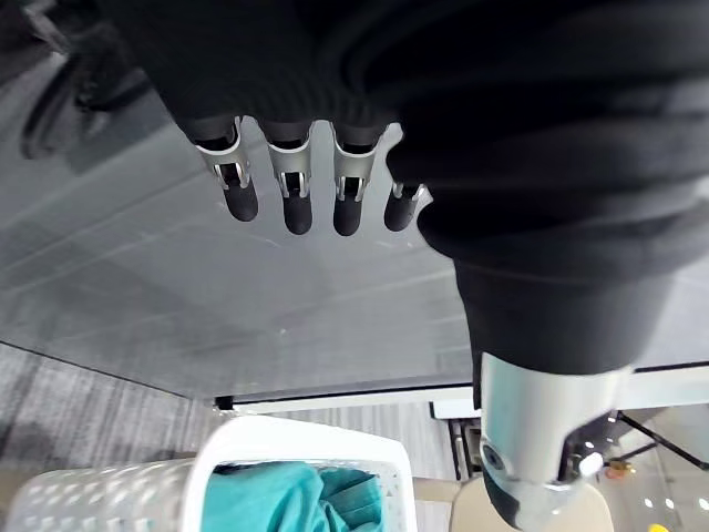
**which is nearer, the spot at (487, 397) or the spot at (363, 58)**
the spot at (363, 58)

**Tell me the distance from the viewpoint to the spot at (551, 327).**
6.5 centimeters

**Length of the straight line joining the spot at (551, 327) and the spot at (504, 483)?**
7.9 centimeters

